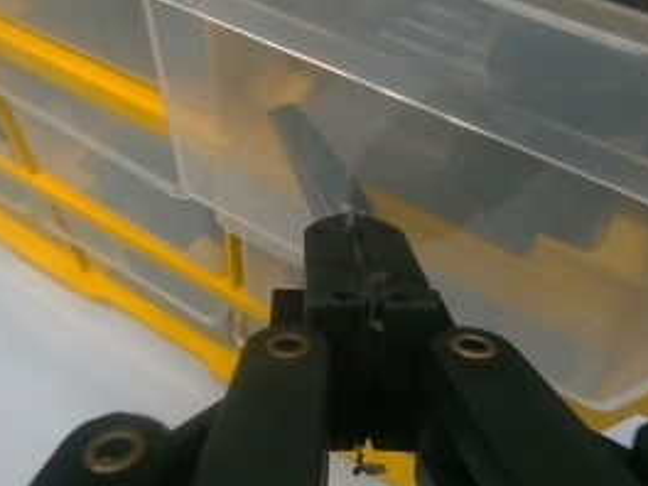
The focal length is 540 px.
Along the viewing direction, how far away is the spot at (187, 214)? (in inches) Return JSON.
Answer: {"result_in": 8.2}
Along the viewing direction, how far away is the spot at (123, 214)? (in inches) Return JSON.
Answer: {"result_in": 9.5}
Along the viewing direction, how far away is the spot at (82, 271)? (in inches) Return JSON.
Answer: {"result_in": 13.1}
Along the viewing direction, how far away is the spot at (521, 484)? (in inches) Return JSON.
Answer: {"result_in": 2.1}
